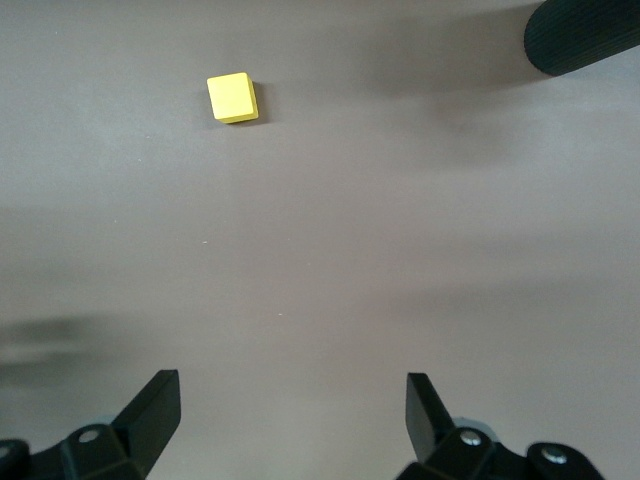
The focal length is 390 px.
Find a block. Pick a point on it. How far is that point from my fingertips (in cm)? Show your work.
Where the fingertips would meet: at (297, 382), depth ≈ 16.4 cm
Block: at (231, 97), depth ≈ 47.2 cm
Forward = object depth − fingertip depth = 47.2 − 16.4 = 30.8 cm
Right of the fingertips ≈ -10.1 cm
Down from the fingertips ≈ -23.6 cm
Total distance = √(forward² + right² + down²) = √(30.8² + (-10.1)² + (-23.6)²) = 40.1 cm
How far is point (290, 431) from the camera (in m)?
0.619
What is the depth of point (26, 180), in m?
0.545
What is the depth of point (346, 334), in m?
0.585
